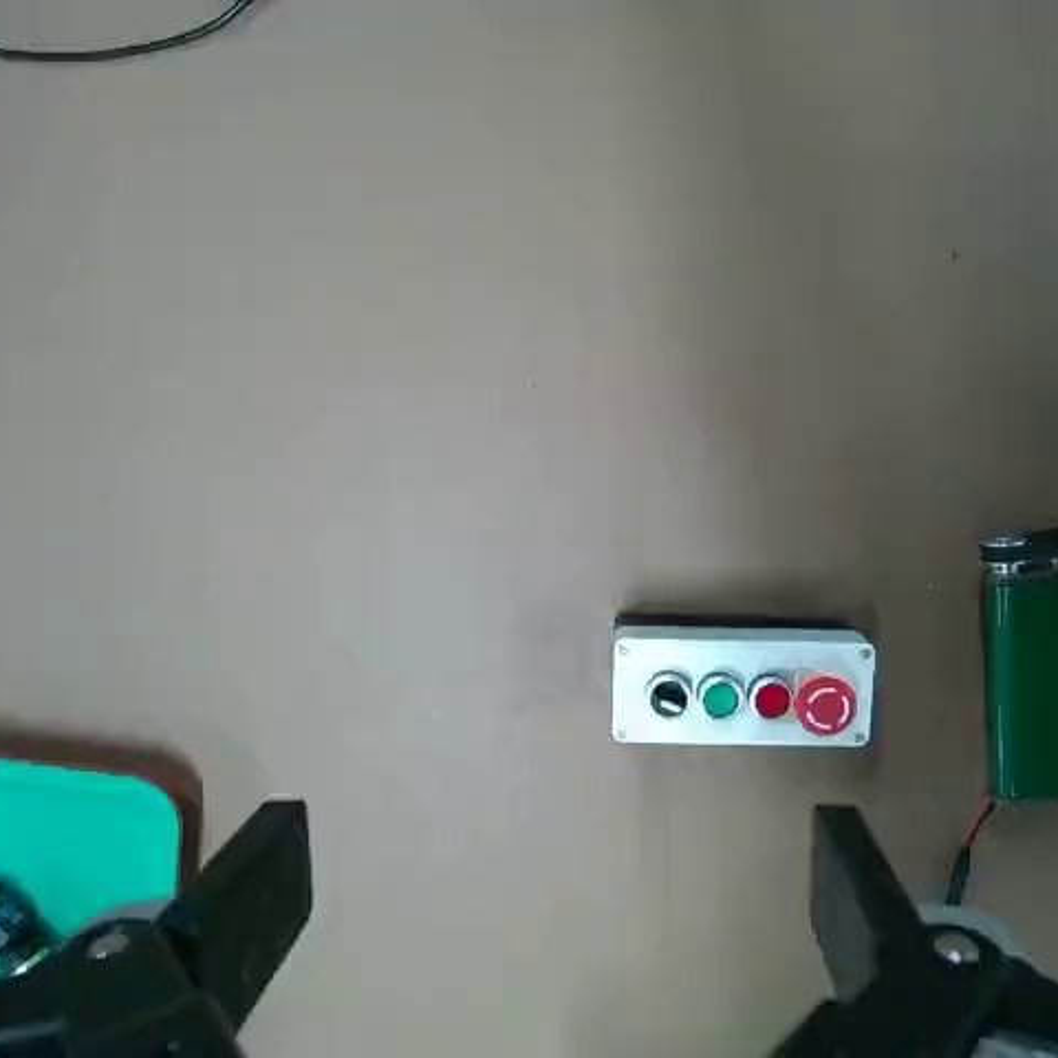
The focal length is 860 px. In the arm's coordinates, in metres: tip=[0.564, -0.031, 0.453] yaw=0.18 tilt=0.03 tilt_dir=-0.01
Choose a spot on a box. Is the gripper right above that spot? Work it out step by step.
Box: pixel (741, 691)
Where the gripper would land: (593, 528)
Error right in the image ≈ 0.095 m
Error up in the image ≈ -0.098 m
Image right, in the arm's axes = (cos(yaw), sin(yaw)) = (cos(0.18), sin(0.18)) = (0.984, 0.179)
Image up, in the arm's axes = (-sin(yaw), cos(yaw)) = (-0.179, 0.984)
Move = error right × image right + error up × image up = 0.095 × (0.984, 0.179) + (-0.098) × (-0.179, 0.984) = (0.111, -0.079) m
New position = tip + move = (0.564, -0.031) + (0.111, -0.079) = (0.675, -0.110) m
Length of the move = √(0.111² + (-0.079)²) = 0.136 m
Lined up (within 0.02 m)? 0.136 ≥ 0.02, so no
